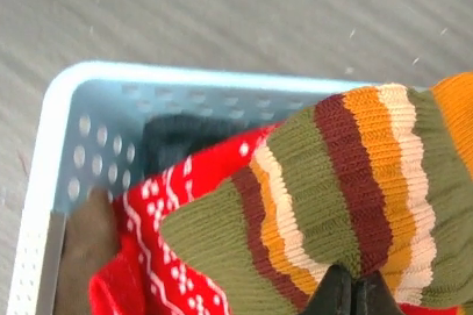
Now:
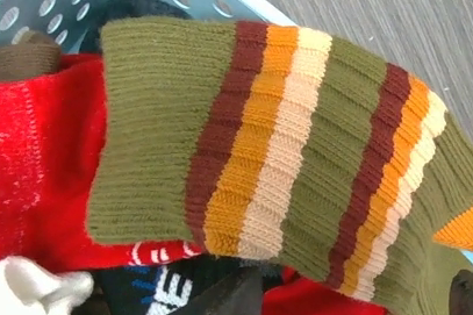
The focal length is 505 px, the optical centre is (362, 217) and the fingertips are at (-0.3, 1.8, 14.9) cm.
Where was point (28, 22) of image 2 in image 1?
[90, 182]
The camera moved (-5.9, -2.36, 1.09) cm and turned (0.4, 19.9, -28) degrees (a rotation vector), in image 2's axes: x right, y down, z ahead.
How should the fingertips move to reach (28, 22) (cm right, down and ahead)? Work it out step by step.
Match in image 1: (90, 182)
Lens distortion: small
With the camera's turn undone = (90, 182) rotated by (-0.4, -19.9, 28) degrees = (-123, -35)
Parallax in x = -123 - 28 = -151 px
Pixels from centre = -123 - 362 = -485 px
Depth = (focal length * move right - pixels from centre * move ahead) / parallax = (505 * (-5.9) - (-485) * 1.09) / (-151) = (-2979.5 - (-528.65)) / (-151) = -2450.85 / (-151) = 16.2 cm
Right of the camera: about -10.9 cm
Down from the camera: about -6.4 cm
From the fingertips = (right, down, depth) - fingertips = (-10.9, -6.4, 16.2) - (-0.3, 1.8, 14.9) = (-10.6, -8.2, 1.3) cm
Between the fingers? no
